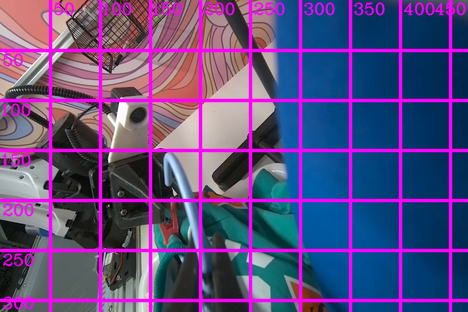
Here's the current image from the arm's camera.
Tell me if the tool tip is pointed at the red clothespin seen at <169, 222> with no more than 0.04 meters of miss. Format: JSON {"result": false}
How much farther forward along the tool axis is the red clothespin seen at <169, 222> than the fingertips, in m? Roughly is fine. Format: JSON {"result_m": 0.08}
